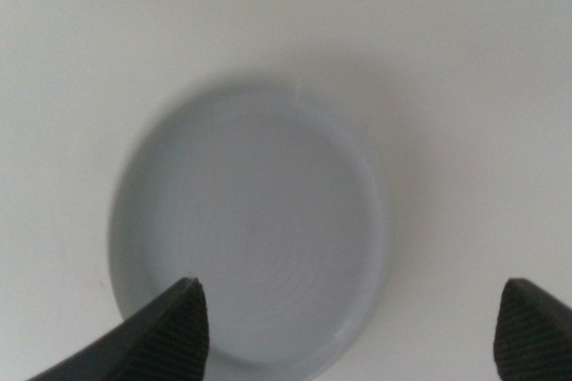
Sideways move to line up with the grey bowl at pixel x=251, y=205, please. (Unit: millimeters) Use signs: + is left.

53

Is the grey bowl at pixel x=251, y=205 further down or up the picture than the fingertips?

up

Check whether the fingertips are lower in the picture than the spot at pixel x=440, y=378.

no

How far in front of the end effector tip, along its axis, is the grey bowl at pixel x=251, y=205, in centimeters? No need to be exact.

18

